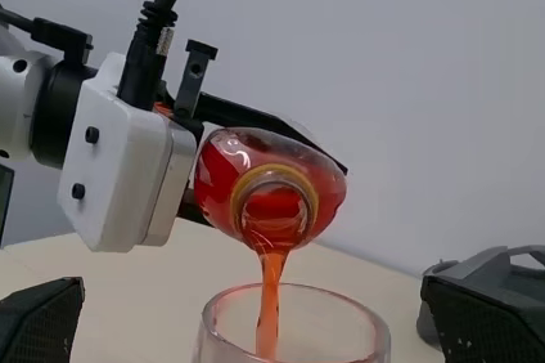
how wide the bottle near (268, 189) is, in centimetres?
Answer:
About 5.3 cm.
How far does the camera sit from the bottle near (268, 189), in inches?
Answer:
Looks like 6.8 in.
